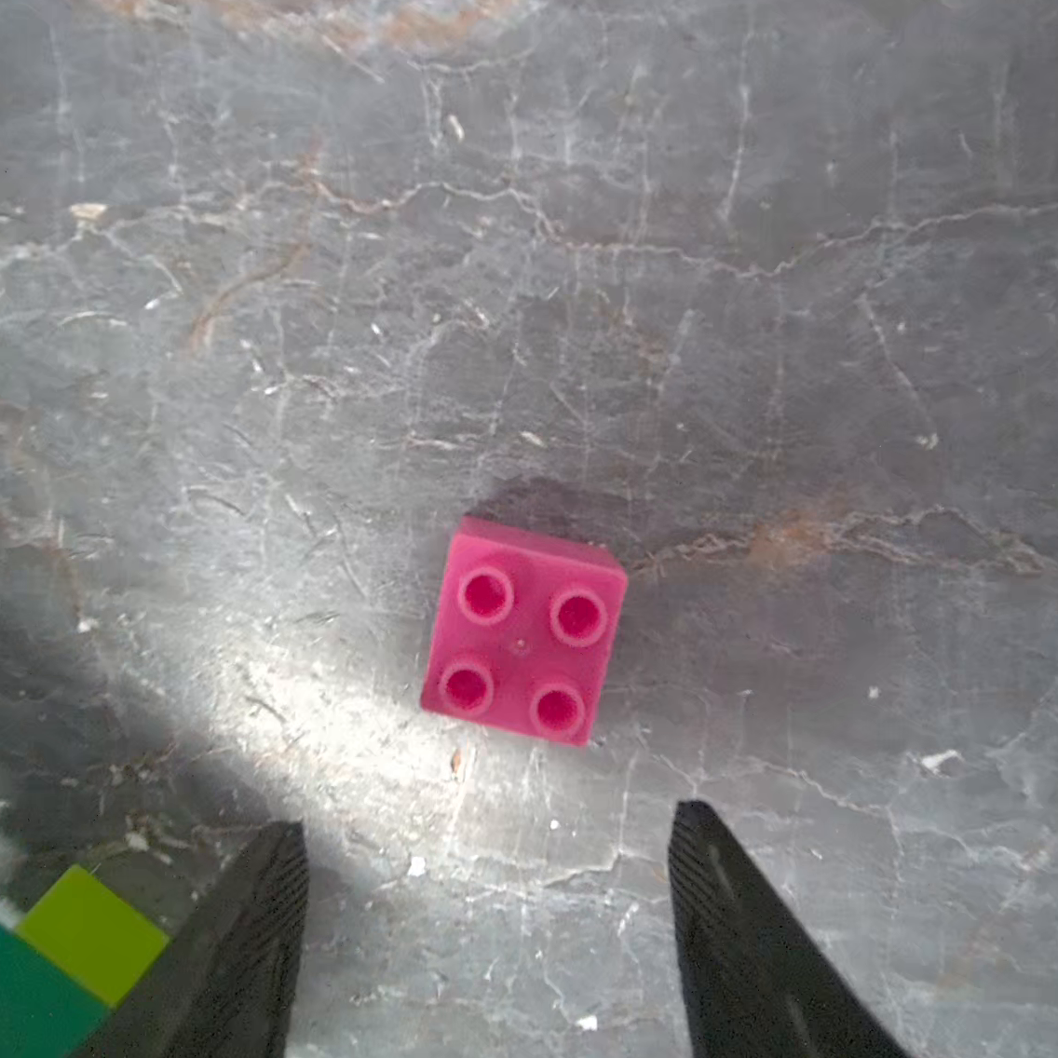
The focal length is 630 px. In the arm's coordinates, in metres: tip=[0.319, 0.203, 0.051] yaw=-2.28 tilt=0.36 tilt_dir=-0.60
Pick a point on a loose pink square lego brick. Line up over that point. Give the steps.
Loose pink square lego brick: at (522, 631)
Where the gripper would land: (485, 745)
Error right in the picture ≈ 0.006 m
Error up in the picture ≈ 0.029 m
Picture right, in the arm's axes = (cos(yaw), sin(yaw)) = (cos(-2.28), sin(-2.28)) = (-0.651, -0.759)
Picture up, in the arm's axes = (-sin(yaw), cos(yaw)) = (0.759, -0.651)
Move = error right × picture right + error up × picture up = 0.006 × (-0.651, -0.759) + 0.029 × (0.759, -0.651) = (0.018, -0.023) m
Target = tip + move = (0.319, 0.203) + (0.018, -0.023) = (0.337, 0.180) m
Distance to move = √(0.018² + (-0.023)²) = 0.029 m
Lined up to begin with (within 0.02 m)? 0.029 ≥ 0.02, so no
